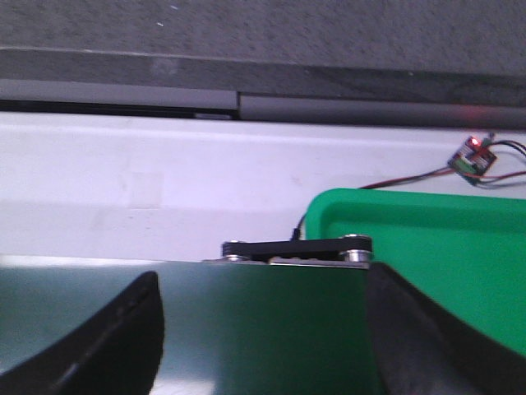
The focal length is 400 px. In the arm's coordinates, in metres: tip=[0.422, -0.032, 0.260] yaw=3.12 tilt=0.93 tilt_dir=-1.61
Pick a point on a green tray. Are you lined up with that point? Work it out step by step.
Green tray: pixel (457, 246)
Spot straight below the gripper: (266, 380)
Gap right in the picture ~ 0.179 m
Gap up in the picture ~ 0.115 m
Picture right, in the arm's axes = (cos(yaw), sin(yaw)) = (cos(3.12), sin(3.12)) = (-1.000, 0.022)
Picture up, in the arm's axes = (-sin(yaw), cos(yaw)) = (-0.022, -1.000)
Move = gap right * picture right + gap up * picture up = 0.179 * (-1.000, 0.022) + 0.115 * (-0.022, -1.000) = (-0.182, -0.111) m
Target = tip + move = (0.422, -0.032) + (-0.182, -0.111) = (0.240, -0.143) m
Length of the move = sqrt((-0.182)**2 + (-0.111)**2) = 0.213 m
Lined up (within 0.02 m)? 0.213 >= 0.02, so no
